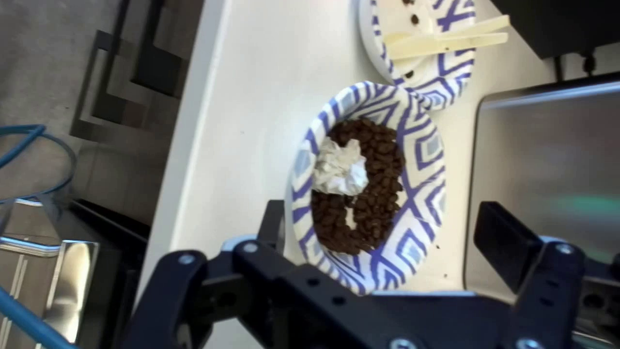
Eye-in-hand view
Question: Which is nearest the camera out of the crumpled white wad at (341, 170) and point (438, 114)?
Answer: The crumpled white wad at (341, 170)

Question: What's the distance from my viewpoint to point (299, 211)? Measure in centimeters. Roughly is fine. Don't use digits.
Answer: Twenty-one centimetres

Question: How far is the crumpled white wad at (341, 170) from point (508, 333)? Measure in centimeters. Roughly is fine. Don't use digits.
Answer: Eighteen centimetres

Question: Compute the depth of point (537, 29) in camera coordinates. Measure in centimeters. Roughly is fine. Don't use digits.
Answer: Forty-seven centimetres

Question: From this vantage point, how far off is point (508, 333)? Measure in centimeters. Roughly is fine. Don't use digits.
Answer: Seven centimetres

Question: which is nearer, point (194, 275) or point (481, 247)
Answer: Point (194, 275)

